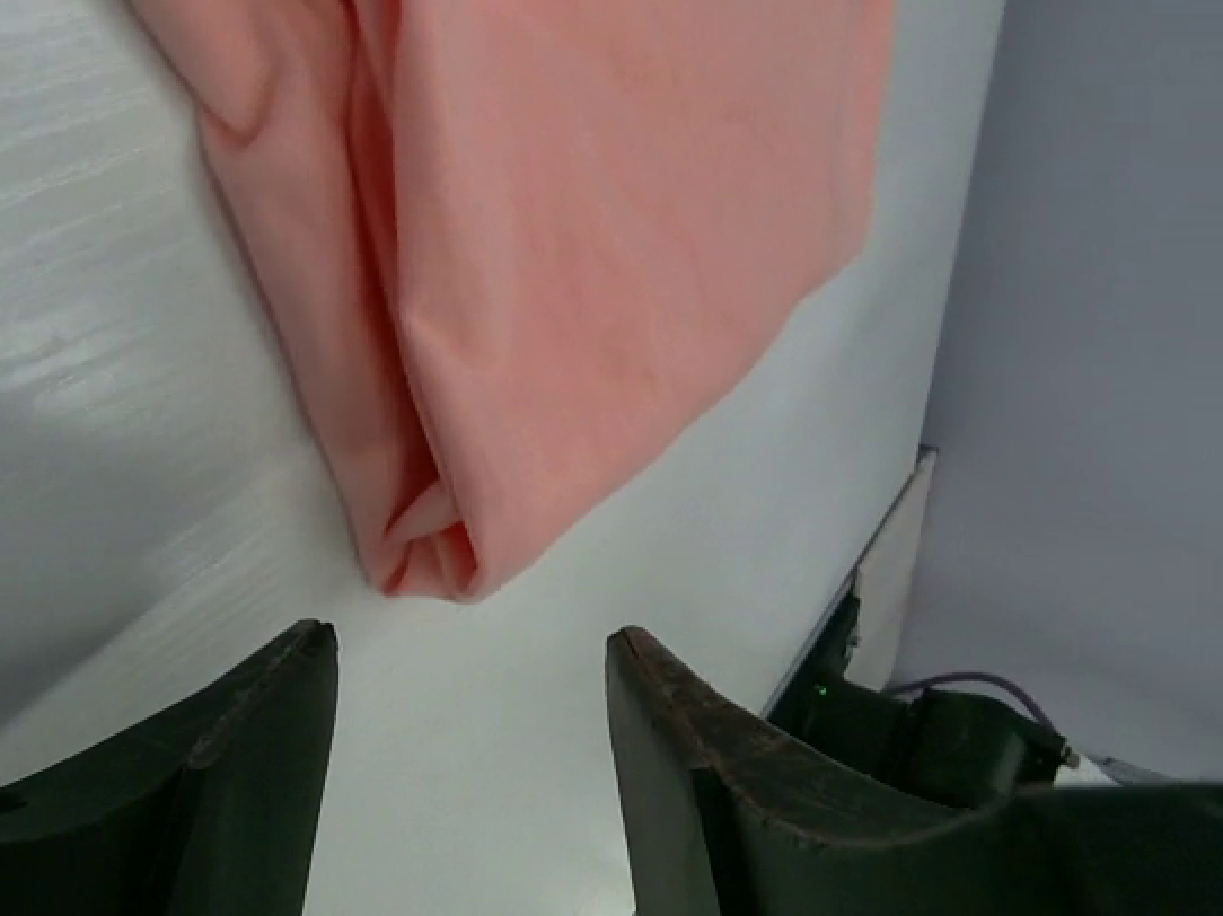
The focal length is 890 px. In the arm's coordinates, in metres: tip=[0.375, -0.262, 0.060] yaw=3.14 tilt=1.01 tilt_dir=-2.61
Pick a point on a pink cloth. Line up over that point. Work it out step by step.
Pink cloth: pixel (614, 249)
Going straight down, the gripper lands at: (280, 553)
Error right in the image ≈ 0.071 m
Error up in the image ≈ 0.052 m
Image right, in the arm's axes = (cos(yaw), sin(yaw)) = (cos(3.14), sin(3.14)) = (-1.000, 0.002)
Image up, in the arm's axes = (-sin(yaw), cos(yaw)) = (-0.002, -1.000)
Move = error right · image right + error up · image up = 0.071 · (-1.000, 0.002) + 0.052 · (-0.002, -1.000) = (-0.071, -0.052) m
Target = tip + move = (0.375, -0.262) + (-0.071, -0.052) = (0.304, -0.314) m
Length of the move = √((-0.071)² + (-0.052)²) = 0.088 m
Lined up before the move (within 0.02 m)? 0.088 ≥ 0.02, so no
